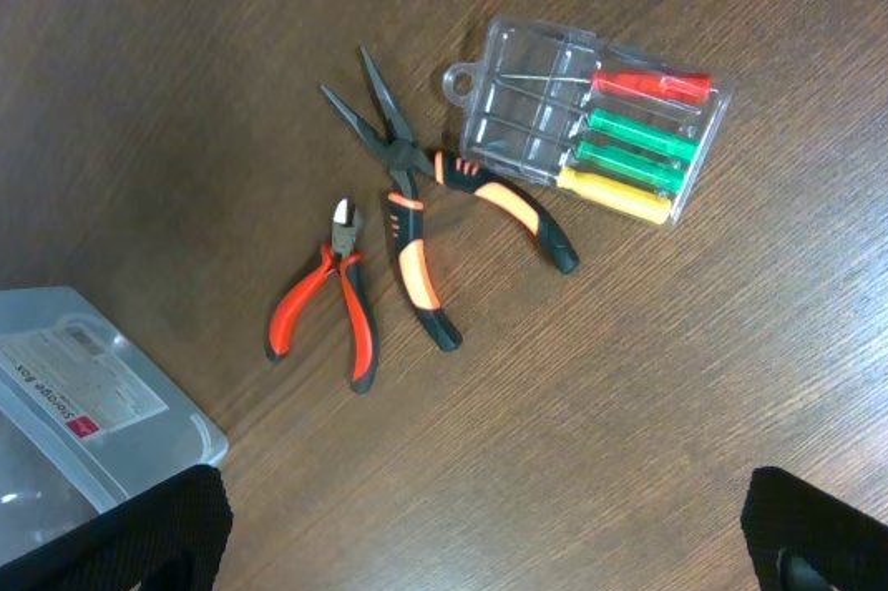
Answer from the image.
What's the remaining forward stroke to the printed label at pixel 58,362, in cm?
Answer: That'd be 19.2 cm.
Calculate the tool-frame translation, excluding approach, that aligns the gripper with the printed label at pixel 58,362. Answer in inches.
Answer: Move the gripper 9.7 in left and 3.6 in down.
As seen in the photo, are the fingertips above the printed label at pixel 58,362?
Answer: No.
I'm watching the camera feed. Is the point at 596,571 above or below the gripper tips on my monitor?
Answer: In the photo, the point at 596,571 is below the gripper tips.
